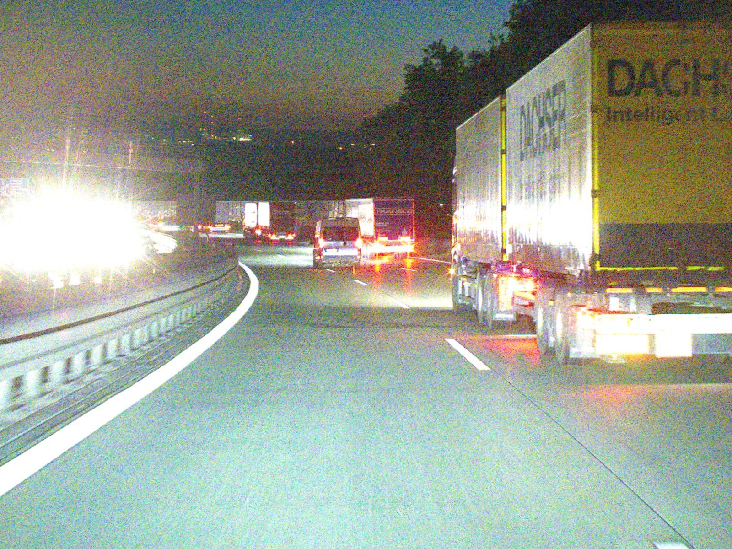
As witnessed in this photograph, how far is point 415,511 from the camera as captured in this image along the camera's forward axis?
9041 mm

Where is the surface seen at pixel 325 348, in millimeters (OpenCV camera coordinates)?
(-595, 1098, 23402)

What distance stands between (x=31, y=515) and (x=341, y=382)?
29.7 feet

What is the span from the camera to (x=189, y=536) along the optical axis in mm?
8351

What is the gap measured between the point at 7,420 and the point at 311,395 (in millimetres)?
3544

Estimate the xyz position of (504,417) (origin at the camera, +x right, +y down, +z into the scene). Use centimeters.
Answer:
(124, 128, 1408)

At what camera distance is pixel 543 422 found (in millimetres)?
13554

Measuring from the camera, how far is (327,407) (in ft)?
49.1

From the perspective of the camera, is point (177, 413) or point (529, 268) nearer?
point (177, 413)

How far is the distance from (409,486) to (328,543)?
2.08 meters

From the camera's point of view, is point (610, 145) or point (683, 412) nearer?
point (683, 412)

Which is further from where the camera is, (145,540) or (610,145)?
(610,145)

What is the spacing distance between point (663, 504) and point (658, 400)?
672cm

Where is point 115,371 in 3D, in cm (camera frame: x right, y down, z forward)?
(-300, 115, 1878)

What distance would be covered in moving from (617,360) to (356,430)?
5872 mm

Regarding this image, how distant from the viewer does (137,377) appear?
18.4 m

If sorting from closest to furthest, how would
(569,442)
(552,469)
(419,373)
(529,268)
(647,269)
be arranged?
1. (552,469)
2. (569,442)
3. (647,269)
4. (419,373)
5. (529,268)

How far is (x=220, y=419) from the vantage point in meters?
13.8

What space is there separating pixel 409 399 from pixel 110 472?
548 centimetres

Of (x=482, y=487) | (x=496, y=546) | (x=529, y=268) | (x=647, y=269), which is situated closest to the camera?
(x=496, y=546)

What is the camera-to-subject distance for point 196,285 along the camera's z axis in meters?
28.1

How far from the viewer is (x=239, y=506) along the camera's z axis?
30.4 feet

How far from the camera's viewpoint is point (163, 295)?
22917mm
